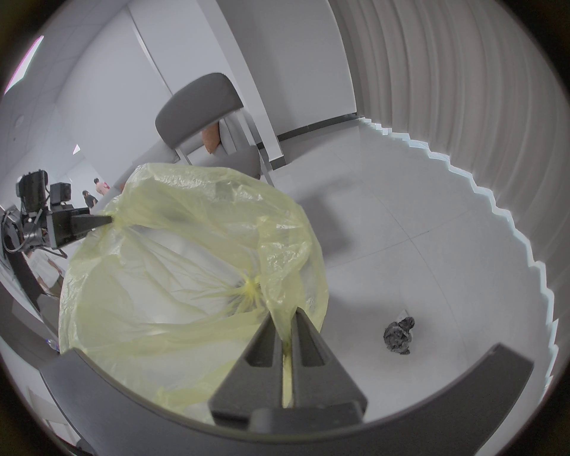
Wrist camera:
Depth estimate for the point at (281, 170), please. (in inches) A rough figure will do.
Roughly 51 in
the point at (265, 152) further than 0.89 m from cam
Yep
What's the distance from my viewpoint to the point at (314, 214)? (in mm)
Roughly 842 mm
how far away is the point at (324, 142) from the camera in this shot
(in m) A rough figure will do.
Roughly 1.42 m
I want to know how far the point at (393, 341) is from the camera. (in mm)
Roughly 293 mm
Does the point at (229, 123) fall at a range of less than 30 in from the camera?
Nope
